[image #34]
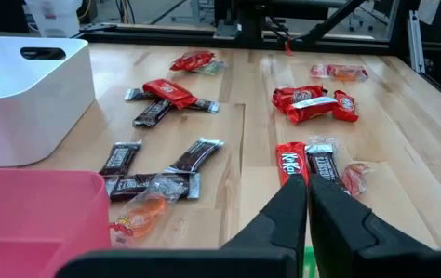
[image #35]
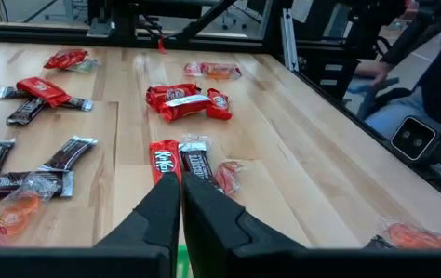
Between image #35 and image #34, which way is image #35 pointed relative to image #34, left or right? Right.
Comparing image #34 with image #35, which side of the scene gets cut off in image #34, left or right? Right.
